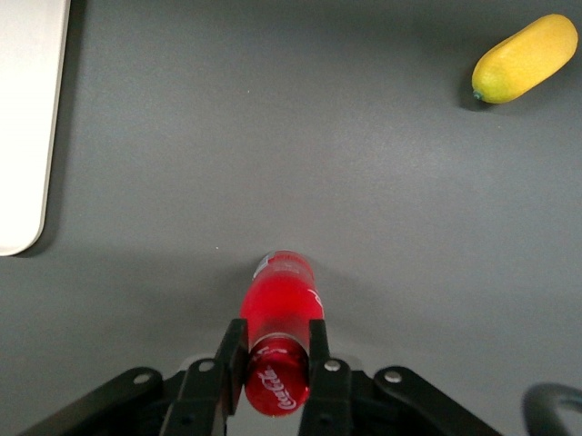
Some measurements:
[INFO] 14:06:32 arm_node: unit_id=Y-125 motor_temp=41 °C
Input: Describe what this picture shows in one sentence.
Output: A black gripper is at a red Coke bottle on a plain grey surface, with a yellow, oblong fruit or vegetable at the upper right and the rounded corner of a pale, flat object at the left.
Input: Guess how far pixel (539, 203) is from the lens. Give it in metres.
Output: Roughly 0.323 m from the viewpoint.
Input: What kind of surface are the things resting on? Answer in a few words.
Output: A plain, smooth grey surface
Input: Find the distance between the coke bottle at pixel (278, 333) and the camera. Give it in metres.
Output: Its depth is about 0.147 m.
Input: Camera-to-pixel (441, 251) range (metres)?
Output: I'd estimate 0.323 m.
Input: Pixel (34, 262) is less than 0.64 m from camera, true? Write 1 for yes and 0 for no.
Output: 1
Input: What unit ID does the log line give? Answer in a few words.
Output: Y-125
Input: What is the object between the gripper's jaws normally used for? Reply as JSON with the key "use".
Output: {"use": "holding a drink"}
